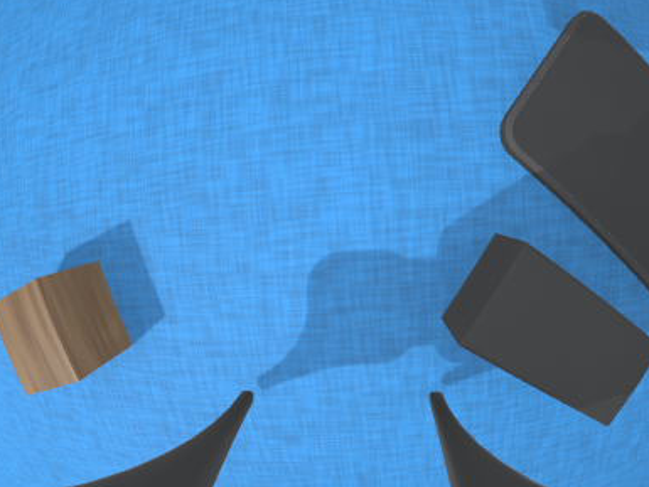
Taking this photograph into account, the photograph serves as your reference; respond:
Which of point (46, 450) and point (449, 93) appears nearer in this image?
point (449, 93)

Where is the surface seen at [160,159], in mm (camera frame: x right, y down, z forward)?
(-57, -29, 124)

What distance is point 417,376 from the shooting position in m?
0.124

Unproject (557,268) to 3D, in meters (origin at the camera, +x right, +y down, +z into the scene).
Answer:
(0.062, 0.007, 0.089)

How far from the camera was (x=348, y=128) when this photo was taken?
11.7 centimetres

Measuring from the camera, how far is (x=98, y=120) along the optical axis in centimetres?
12.5

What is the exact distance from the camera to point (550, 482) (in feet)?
0.409

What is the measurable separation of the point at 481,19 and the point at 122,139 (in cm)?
13.3

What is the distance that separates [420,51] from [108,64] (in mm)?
116

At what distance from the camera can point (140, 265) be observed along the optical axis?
0.424 feet

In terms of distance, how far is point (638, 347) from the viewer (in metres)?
0.089

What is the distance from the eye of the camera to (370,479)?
131 mm

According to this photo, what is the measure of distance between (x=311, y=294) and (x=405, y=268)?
31mm

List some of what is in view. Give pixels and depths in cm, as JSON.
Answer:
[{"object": "cube", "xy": [59, 327], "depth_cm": 10.0}, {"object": "phone", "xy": [636, 172], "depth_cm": 10.0}, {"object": "block", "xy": [548, 329], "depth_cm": 9.1}]

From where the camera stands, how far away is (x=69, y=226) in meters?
0.131

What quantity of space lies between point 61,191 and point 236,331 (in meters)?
0.091
